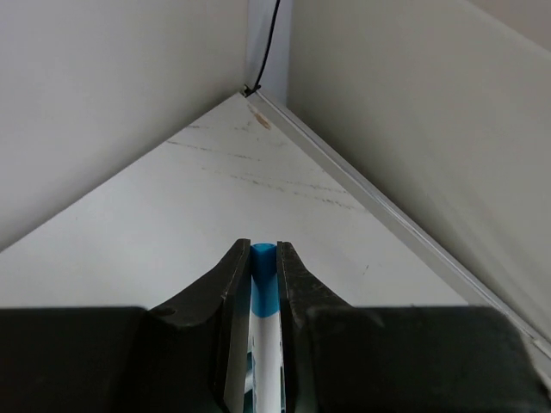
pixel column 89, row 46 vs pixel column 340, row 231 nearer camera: pixel column 89, row 46
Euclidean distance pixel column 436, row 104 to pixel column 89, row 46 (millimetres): 343
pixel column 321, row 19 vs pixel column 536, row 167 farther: pixel column 321, row 19
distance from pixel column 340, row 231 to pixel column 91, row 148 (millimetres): 304
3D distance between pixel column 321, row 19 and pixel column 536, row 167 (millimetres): 298
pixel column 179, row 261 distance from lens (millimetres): 375
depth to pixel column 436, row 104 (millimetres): 362
